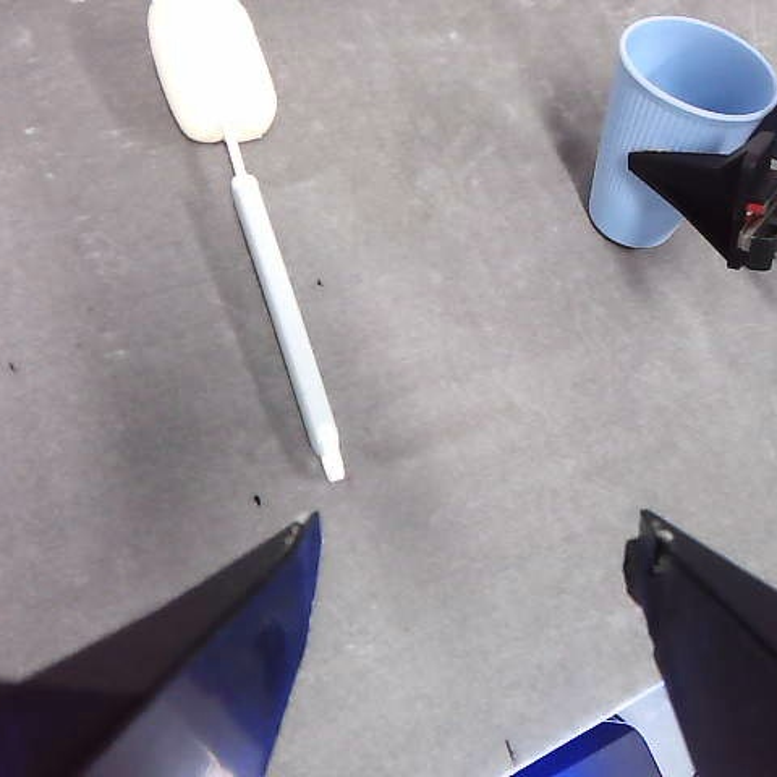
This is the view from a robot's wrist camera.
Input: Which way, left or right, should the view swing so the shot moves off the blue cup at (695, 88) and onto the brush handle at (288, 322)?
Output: left
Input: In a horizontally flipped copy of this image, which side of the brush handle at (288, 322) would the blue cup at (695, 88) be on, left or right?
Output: left
